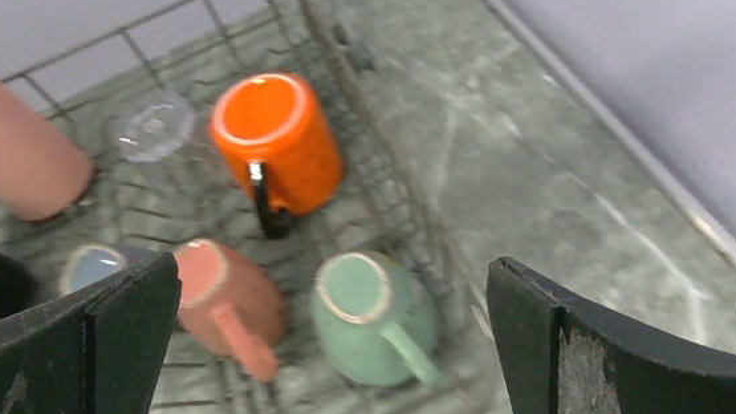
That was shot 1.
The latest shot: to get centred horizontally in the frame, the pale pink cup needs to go right.
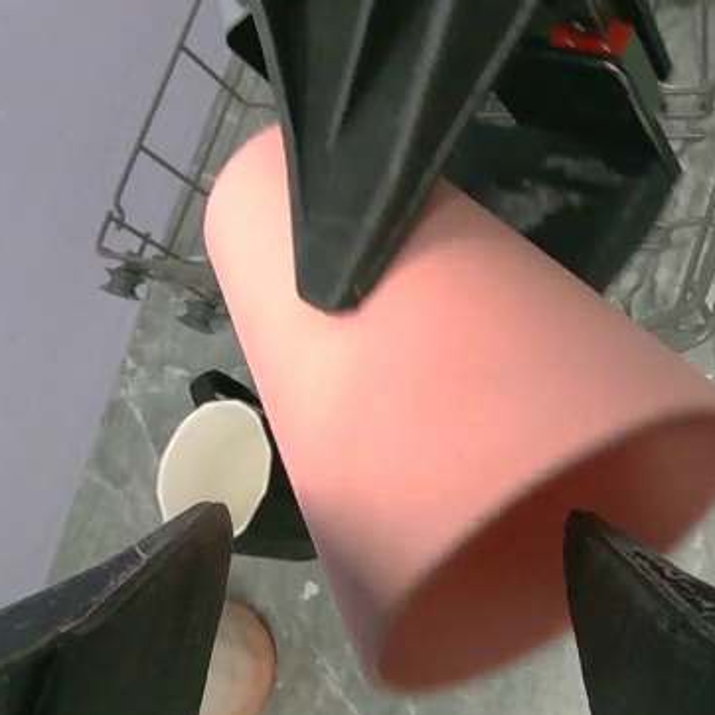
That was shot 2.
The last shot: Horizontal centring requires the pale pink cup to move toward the left.
